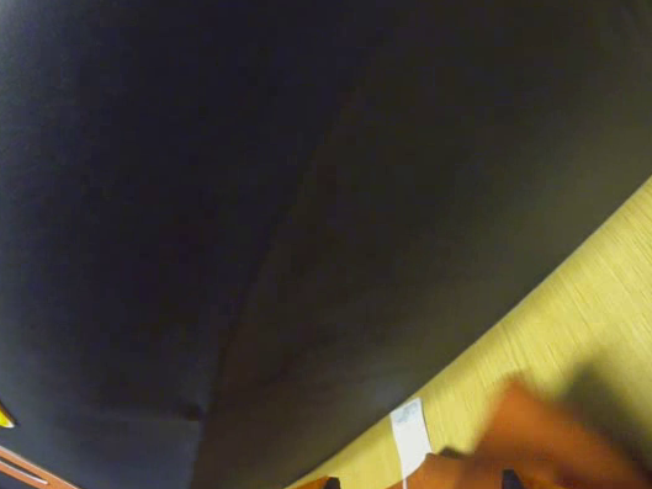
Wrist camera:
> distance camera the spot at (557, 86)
14.0 centimeters.
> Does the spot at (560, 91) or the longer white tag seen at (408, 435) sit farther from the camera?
The longer white tag seen at (408, 435).
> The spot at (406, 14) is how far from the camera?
11.6 centimeters.
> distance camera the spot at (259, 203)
16.1 centimeters.
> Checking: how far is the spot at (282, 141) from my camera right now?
14.6 centimeters.
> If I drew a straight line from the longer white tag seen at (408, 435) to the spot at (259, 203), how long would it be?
26.6 centimeters.
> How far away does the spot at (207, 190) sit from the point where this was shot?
15.1 centimeters.
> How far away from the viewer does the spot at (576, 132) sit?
15.8 centimeters.
